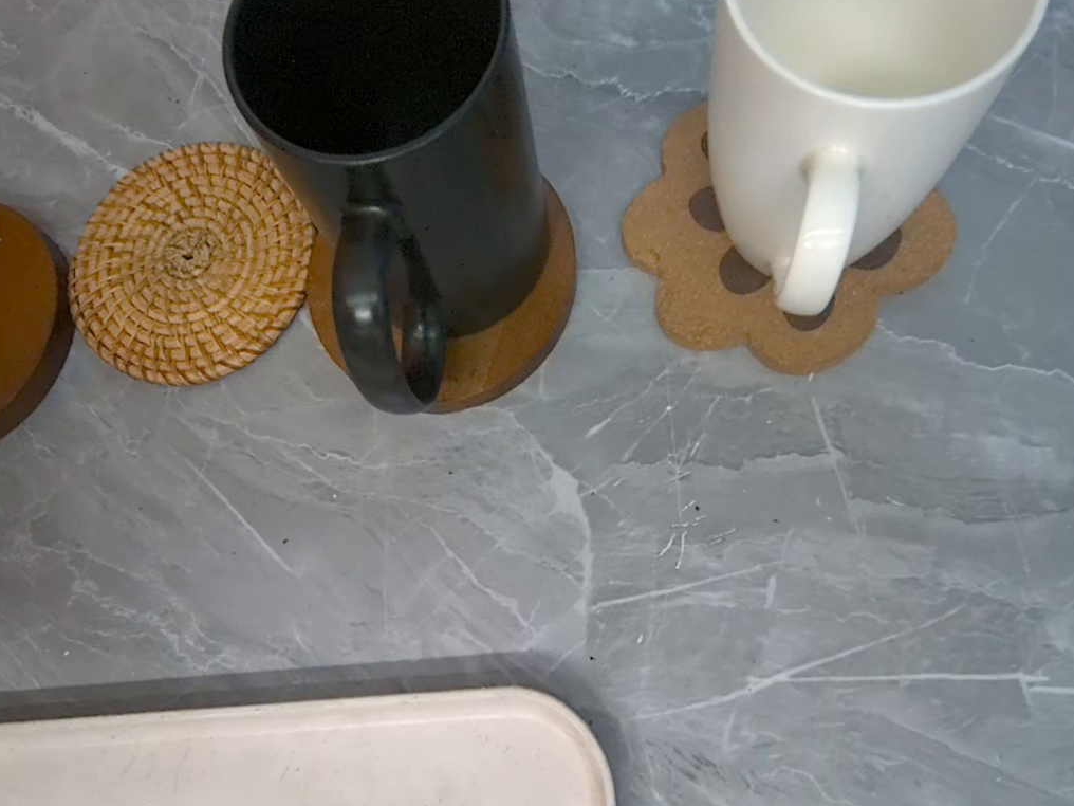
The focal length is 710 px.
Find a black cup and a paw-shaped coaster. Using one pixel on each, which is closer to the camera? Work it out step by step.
Black cup: pixel (388, 106), depth ≈ 25.1 cm
Paw-shaped coaster: pixel (717, 305), depth ≈ 27.6 cm
Compare the depths: 25.1 < 27.6
Closer to the camera: black cup
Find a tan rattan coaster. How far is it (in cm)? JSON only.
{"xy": [190, 263], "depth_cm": 30.2}
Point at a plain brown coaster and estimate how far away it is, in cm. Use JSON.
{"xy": [519, 323], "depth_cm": 27.7}
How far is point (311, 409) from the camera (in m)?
0.29
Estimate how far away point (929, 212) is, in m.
0.28
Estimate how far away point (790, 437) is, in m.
0.27
